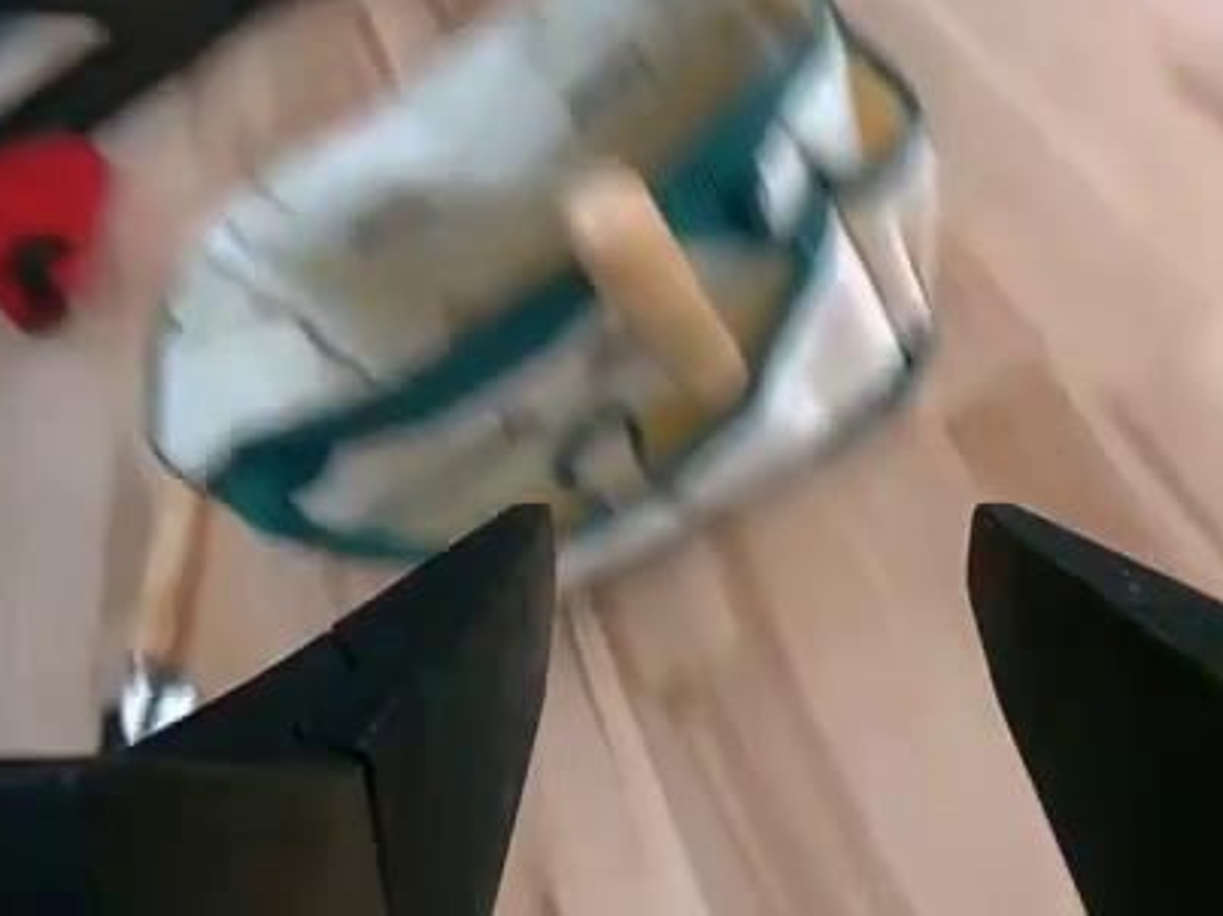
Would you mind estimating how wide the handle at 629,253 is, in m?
0.018 m
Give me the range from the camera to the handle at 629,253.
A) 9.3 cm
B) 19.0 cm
B) 19.0 cm
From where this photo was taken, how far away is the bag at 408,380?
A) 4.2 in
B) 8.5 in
B) 8.5 in
